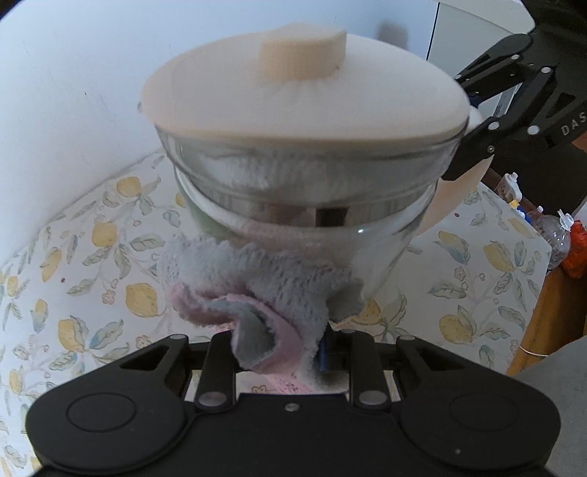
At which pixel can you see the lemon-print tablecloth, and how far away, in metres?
[73, 286], 0.224 metres

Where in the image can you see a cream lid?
[293,106]

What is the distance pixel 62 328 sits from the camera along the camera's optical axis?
0.195 m

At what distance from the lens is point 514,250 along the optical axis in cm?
25.7

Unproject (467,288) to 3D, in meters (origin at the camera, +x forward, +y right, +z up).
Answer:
(0.232, 0.172, -0.037)

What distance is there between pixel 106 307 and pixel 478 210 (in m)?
0.428

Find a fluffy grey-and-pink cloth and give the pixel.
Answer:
(256, 293)

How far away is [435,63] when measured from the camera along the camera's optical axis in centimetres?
40.5

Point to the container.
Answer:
(301, 198)

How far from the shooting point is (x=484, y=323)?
211 millimetres

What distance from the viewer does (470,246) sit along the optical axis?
26.0cm

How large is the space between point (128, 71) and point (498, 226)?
50.3 cm

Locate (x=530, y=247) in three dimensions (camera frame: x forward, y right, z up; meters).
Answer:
(0.258, 0.305, 0.004)

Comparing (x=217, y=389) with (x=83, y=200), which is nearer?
(x=217, y=389)

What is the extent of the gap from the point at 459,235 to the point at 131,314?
34.3 cm

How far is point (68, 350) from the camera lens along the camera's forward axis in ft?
0.607

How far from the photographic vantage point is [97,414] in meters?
0.043

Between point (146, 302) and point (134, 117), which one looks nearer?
point (146, 302)

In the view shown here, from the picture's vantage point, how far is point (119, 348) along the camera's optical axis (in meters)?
0.195

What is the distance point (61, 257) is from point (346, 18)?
2.014ft

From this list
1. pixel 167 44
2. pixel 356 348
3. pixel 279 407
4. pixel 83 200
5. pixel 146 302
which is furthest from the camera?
pixel 83 200
